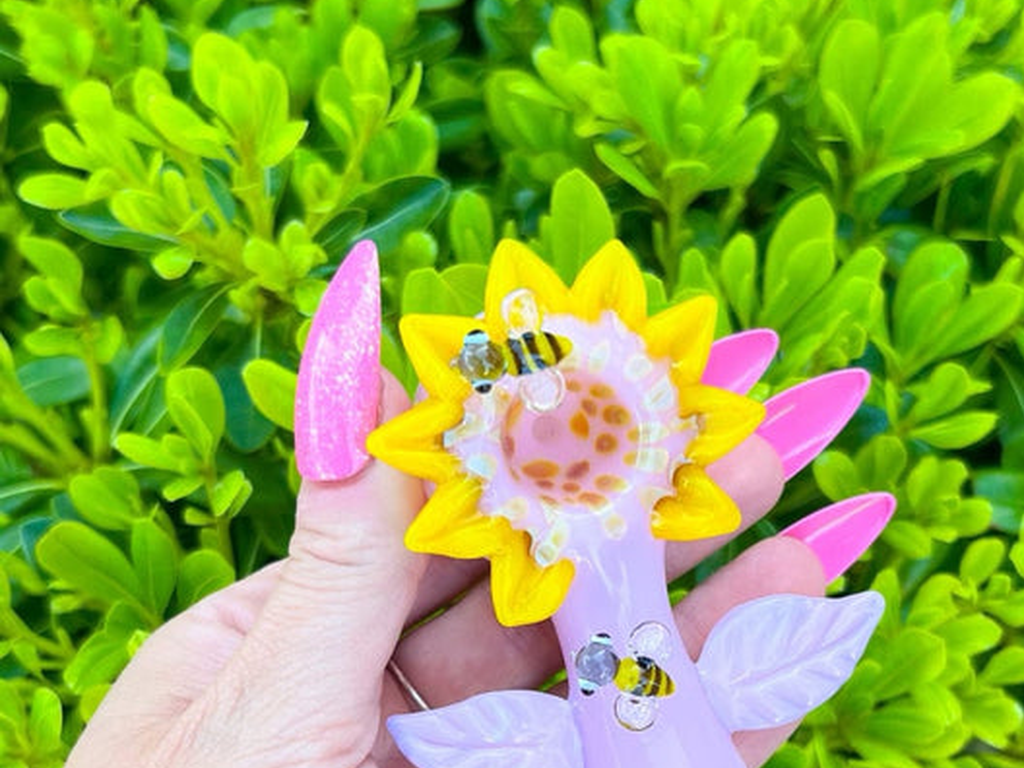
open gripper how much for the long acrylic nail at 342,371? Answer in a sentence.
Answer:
The true width of the long acrylic nail at 342,371 is 11 millimeters.
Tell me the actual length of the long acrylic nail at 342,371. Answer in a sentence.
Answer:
The estimate for the length of the long acrylic nail at 342,371 is 35 millimeters.
